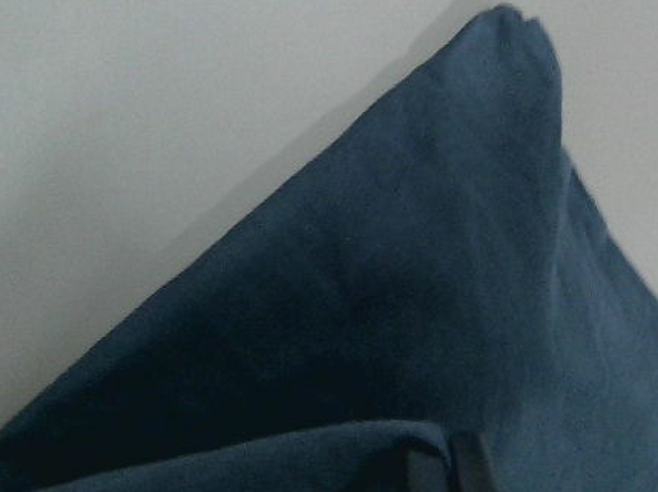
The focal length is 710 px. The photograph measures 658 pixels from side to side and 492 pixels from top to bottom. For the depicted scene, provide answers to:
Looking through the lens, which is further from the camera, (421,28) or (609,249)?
(609,249)

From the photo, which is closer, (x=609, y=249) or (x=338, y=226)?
(x=338, y=226)

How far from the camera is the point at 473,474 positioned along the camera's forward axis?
0.561 ft

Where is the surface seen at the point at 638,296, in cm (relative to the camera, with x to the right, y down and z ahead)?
(15.5, 2.6, 34.8)

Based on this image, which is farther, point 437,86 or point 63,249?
point 437,86

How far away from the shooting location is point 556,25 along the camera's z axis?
1.056ft

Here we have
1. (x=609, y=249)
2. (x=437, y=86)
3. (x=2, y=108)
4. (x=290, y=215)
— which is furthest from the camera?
(x=609, y=249)

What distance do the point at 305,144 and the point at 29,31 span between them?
0.323 ft

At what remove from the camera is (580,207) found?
12.88 inches

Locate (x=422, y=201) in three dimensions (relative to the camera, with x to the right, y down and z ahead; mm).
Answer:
(37, -17, 278)

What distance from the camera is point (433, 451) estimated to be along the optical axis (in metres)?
0.18

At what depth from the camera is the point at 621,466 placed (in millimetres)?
336

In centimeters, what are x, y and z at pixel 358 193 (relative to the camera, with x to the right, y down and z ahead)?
(1.1, -2.0, 27.0)

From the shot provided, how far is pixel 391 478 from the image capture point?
0.18 meters

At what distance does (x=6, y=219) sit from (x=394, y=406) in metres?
0.15

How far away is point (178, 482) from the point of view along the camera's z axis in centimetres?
20.9

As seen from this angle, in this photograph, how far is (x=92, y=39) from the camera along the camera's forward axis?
0.782 feet

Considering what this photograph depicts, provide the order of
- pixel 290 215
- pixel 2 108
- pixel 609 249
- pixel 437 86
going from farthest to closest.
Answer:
pixel 609 249, pixel 437 86, pixel 290 215, pixel 2 108

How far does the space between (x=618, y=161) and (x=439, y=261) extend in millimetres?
128

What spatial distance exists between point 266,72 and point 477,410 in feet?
0.52

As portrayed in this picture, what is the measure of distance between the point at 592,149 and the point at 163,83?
20.4 centimetres

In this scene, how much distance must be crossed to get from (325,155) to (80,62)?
0.09 m

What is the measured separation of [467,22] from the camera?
29.8 centimetres
